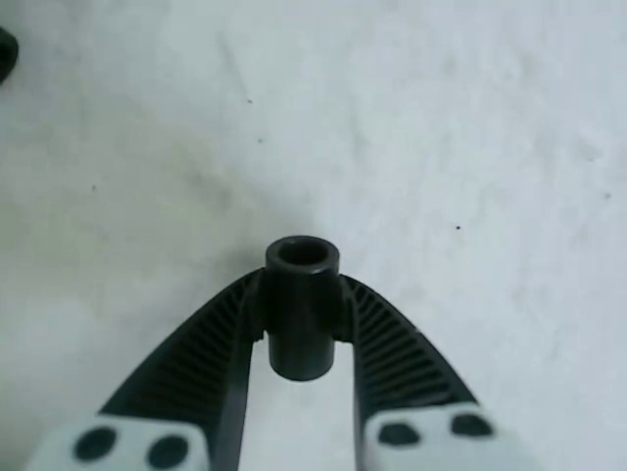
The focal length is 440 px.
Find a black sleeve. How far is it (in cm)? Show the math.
Location: (302, 304)
Edges: (296, 235), (309, 380)
Apparent size = √((309 − 296)² + (380 − 235)²) = 146 px
Physical size ≈ 4.2 cm
Depth = focal length × physical size / apparent size = 440 × 4.2 / 146 = 12.7 cm
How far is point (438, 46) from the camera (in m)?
0.137
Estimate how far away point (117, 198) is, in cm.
13.3
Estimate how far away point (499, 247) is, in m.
0.154
